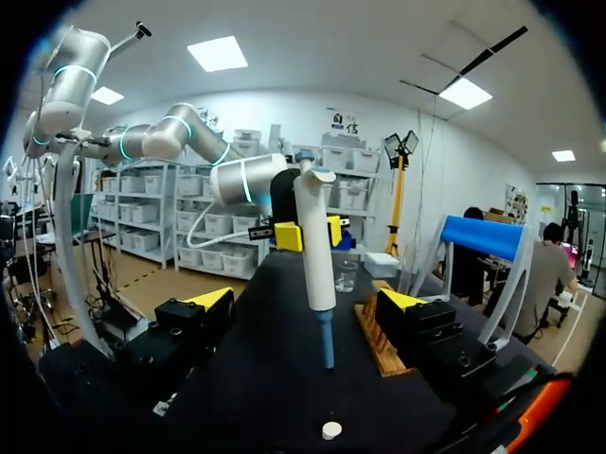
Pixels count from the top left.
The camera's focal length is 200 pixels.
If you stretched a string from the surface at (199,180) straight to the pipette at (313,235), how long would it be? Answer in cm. 226.8 centimeters
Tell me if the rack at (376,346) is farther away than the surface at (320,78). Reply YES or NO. NO
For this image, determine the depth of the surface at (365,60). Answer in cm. 158.9 centimeters
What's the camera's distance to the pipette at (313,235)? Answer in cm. 16.4 centimeters
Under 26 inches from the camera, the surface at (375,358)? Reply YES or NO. YES
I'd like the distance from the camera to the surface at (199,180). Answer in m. 2.008 meters
